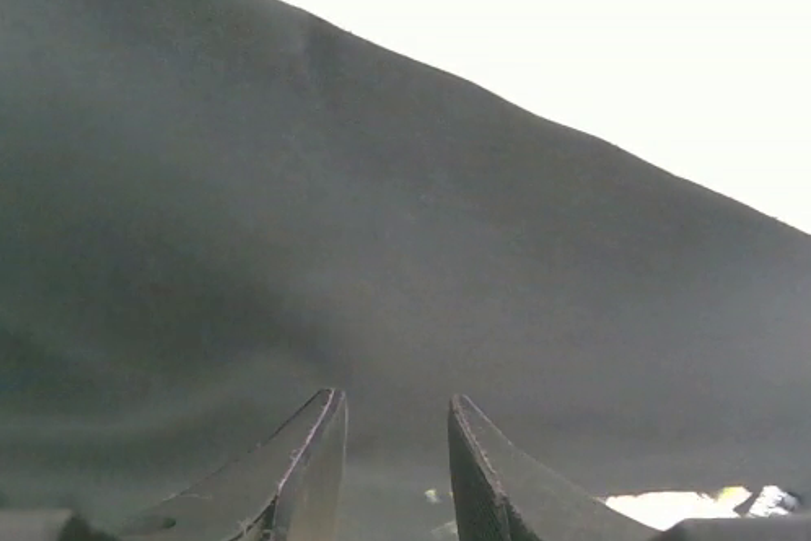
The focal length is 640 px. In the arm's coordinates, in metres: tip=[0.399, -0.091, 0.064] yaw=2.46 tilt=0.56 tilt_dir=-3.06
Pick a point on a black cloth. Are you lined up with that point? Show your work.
Black cloth: at (184, 209)
Spot straight below the gripper: (327, 318)
Gap right in the picture ≈ -0.034 m
Gap up in the picture ≈ 0.038 m
Picture right, in the arm's axes = (cos(yaw), sin(yaw)) = (cos(2.46), sin(2.46)) = (-0.777, 0.630)
Picture up, in the arm's axes = (-sin(yaw), cos(yaw)) = (-0.630, -0.777)
Move = gap right × picture right + gap up × picture up = -0.034 × (-0.777, 0.630) + 0.038 × (-0.630, -0.777) = (0.002, -0.051) m
New position = tip + move = (0.399, -0.091) + (0.002, -0.051) = (0.401, -0.142) m
Length of the move = √(0.002² + (-0.051)²) = 0.051 m
Lined up (within 0.02 m)? 0.051 ≥ 0.02, so no
